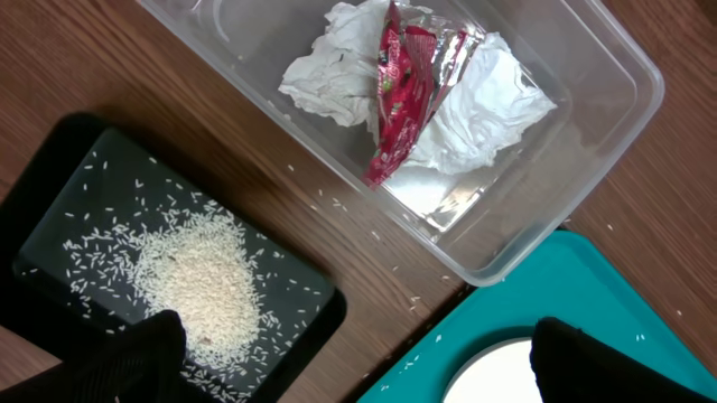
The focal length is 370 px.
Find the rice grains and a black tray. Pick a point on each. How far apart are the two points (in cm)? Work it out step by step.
Rice grains: at (203, 281), depth ≈ 33.3 cm
Black tray: at (67, 180), depth ≈ 31.1 cm
Difference in the image plane ≈ 14.2 cm
Depth difference = 33.3 - 31.1 = 2.2 cm
Straight-line distance = √(difference in the image plane² + depth difference²) = √(14.2² + 2.2²) = 14.4 cm
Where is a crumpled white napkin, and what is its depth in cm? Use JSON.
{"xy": [482, 112], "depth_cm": 30.9}
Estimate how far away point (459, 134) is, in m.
0.294
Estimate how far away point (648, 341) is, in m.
0.382
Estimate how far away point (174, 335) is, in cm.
9.2
